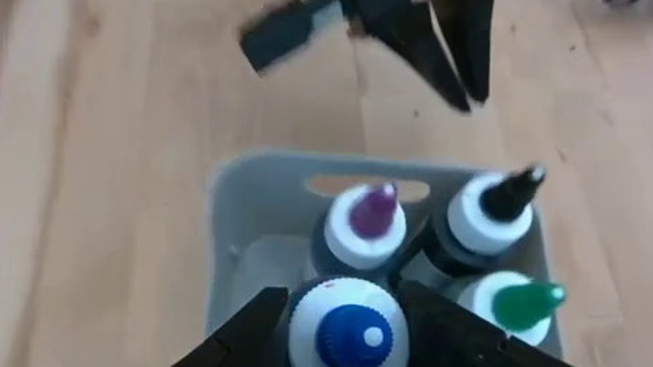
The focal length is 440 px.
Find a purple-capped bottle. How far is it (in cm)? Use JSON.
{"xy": [358, 235], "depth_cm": 15.5}
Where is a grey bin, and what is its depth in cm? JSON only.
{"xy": [267, 208], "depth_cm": 22.2}
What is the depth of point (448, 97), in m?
0.229
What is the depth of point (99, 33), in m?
0.299
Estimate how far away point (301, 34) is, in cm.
19.0
